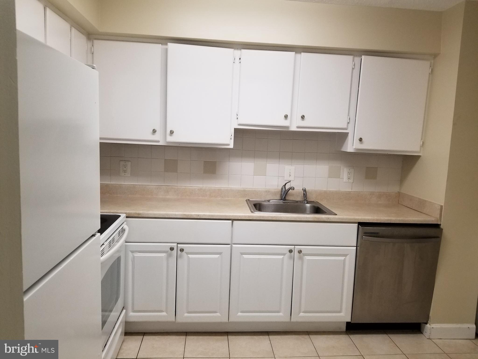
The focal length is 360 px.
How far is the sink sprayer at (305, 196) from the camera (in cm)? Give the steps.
Endpoints: (304, 187), (306, 203)
Real size ≈ 13.6 cm
Size in the image = √((306 − 304)² + (203 − 187)²) = 16 px
Distance from the camera = focal length × real size / size in the image = 360 × 13.6 / 16 = 306.0 cm
